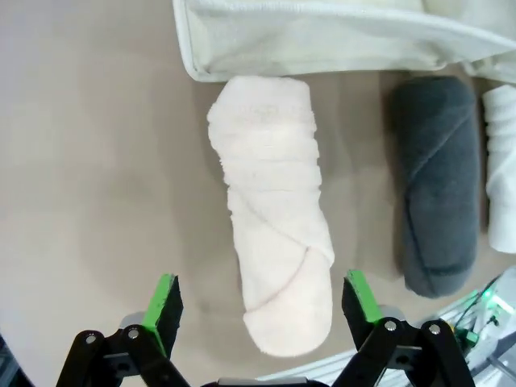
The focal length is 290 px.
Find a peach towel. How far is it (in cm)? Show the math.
Position in the image: (270, 233)
Edges: (231, 223), (319, 206)
Apparent size = sqrt((319 - 231)^2 + (223 - 206)^2) = 90 px
Physical size ≈ 6.2 cm
Distance = focal length * physical size / apparent size = 290 * 6.2 / 90 = 20.0 cm
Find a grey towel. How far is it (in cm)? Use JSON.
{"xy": [435, 182], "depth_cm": 22.1}
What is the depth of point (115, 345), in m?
0.089
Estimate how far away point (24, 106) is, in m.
0.195
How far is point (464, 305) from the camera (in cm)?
56.2
